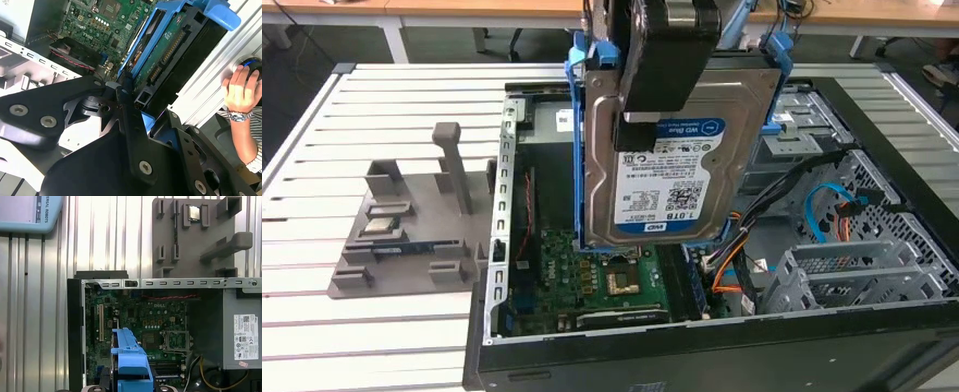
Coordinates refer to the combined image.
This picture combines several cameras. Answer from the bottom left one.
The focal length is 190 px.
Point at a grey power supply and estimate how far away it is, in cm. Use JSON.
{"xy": [245, 330], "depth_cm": 31.9}
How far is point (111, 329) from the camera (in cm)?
44.9
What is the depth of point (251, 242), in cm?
33.3
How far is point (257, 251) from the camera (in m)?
0.48
